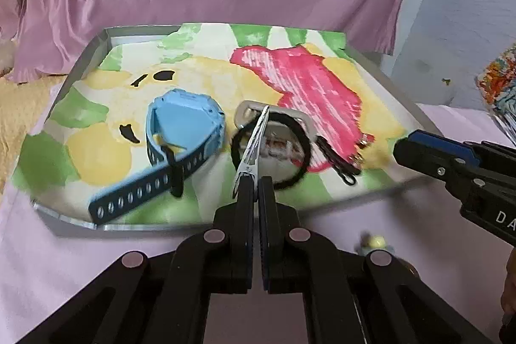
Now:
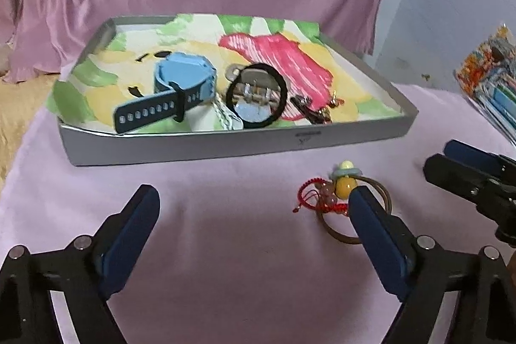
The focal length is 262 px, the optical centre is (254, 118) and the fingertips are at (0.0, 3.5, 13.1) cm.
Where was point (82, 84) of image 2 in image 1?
[63, 128]
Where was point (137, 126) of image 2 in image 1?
[121, 213]
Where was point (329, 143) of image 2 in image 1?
[359, 203]
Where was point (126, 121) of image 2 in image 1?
[105, 213]
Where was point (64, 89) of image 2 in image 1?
[38, 146]
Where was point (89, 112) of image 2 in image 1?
[71, 169]
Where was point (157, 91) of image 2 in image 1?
[148, 150]
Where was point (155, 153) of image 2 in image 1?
[147, 236]
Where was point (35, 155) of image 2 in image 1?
[17, 219]
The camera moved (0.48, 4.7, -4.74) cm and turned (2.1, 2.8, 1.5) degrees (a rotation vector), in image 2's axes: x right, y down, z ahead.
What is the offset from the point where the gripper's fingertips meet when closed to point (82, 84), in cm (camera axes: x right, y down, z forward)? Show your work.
Same point in image 1: (63, 128)
Lens distortion: too large to triangulate
Estimated depth ~ 19.6 cm
Right of the camera ~ -15.4 cm
Down from the camera ~ -3.0 cm
Offset = (right, down, depth) - fingertips = (-15.4, -3.0, 19.6) - (0.0, 3.5, 13.1) = (-15.4, -6.5, 6.5) cm
Is that point where the fingertips would close? no
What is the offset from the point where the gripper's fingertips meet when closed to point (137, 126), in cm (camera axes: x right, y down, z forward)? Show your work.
Same point in image 1: (121, 213)
Lens distortion: too large to triangulate
Estimated depth ~ 15.1 cm
Right of the camera ~ -7.3 cm
Down from the camera ~ 0.5 cm
Offset = (right, down, depth) - fingertips = (-7.3, 0.5, 15.1) - (0.0, 3.5, 13.1) = (-7.3, -3.0, 2.0) cm
Is that point where the fingertips would close? no
